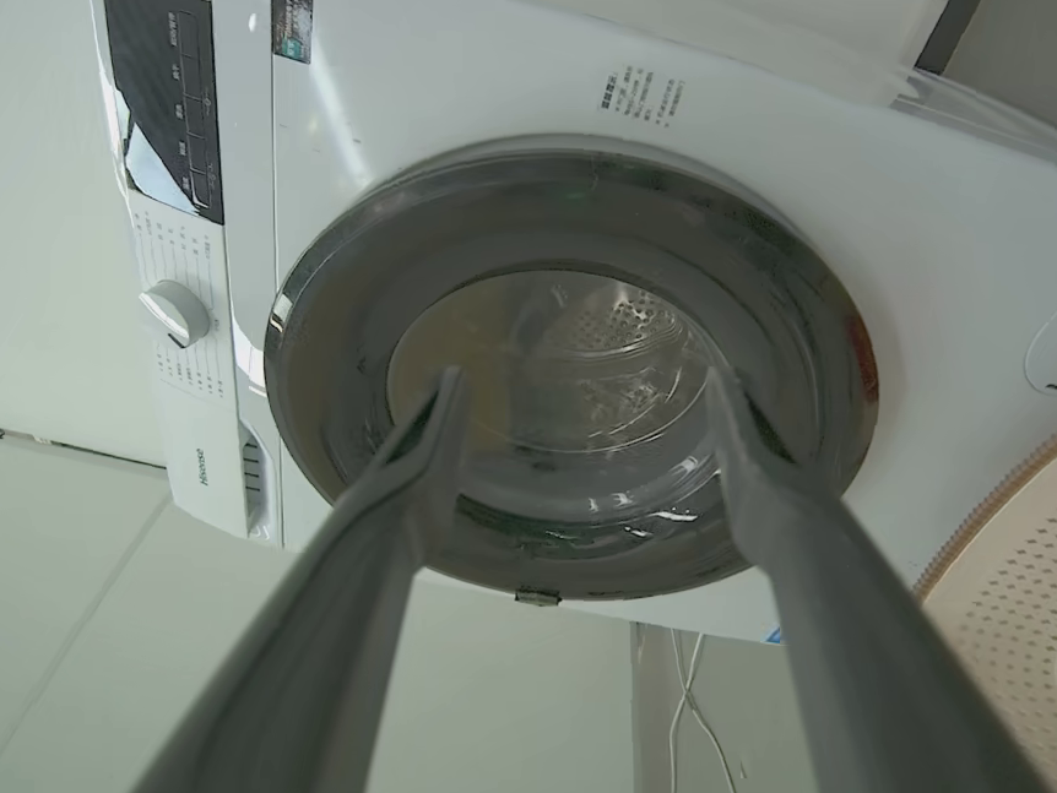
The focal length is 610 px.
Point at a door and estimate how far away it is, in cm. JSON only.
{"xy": [558, 197], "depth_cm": 37.0}
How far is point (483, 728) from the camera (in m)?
1.260
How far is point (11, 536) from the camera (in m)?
1.270
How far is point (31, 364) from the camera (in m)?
1.376
